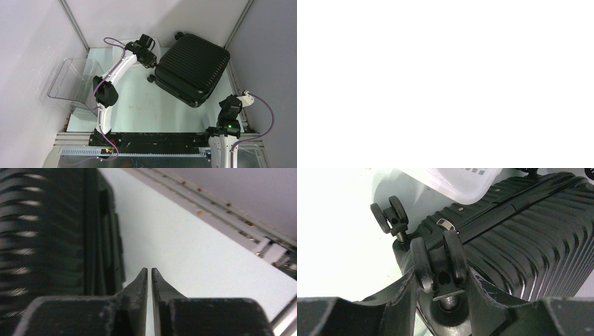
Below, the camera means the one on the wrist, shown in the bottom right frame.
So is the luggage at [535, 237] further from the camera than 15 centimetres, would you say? Yes
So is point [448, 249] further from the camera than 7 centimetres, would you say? Yes
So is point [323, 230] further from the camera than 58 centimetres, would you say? No
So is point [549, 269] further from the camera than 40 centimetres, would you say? No
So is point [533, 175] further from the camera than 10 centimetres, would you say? Yes
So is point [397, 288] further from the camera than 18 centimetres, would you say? No
